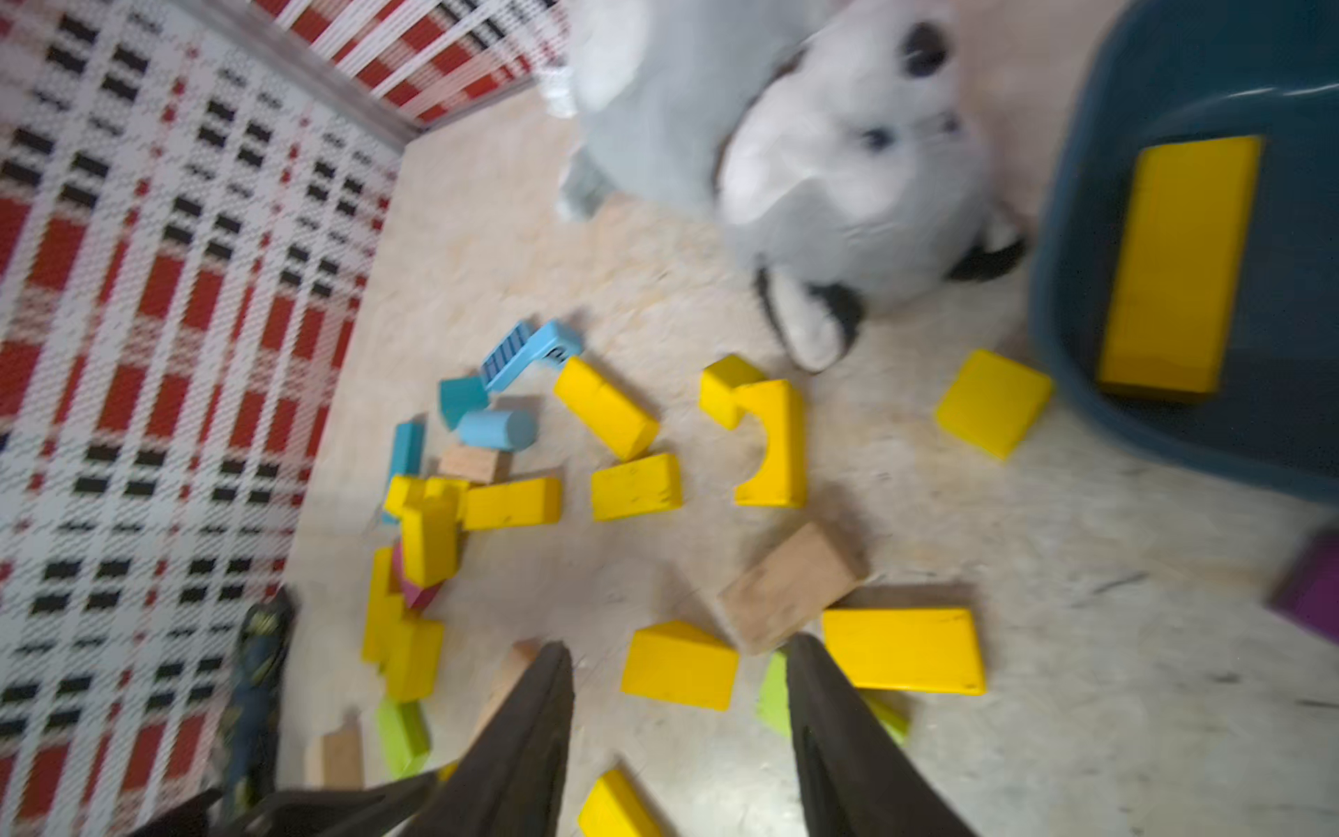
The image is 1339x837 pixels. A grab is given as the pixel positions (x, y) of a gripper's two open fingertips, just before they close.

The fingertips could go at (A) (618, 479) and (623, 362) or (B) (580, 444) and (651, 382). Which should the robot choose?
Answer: B

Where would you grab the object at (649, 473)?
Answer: [[594, 451], [660, 394]]

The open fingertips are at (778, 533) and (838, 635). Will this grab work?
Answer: Yes

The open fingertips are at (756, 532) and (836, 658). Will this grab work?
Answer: Yes

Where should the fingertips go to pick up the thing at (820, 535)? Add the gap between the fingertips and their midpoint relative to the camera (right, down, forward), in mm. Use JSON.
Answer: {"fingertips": [[769, 536], [835, 641]], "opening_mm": 53, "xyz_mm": [62, 79, 228]}

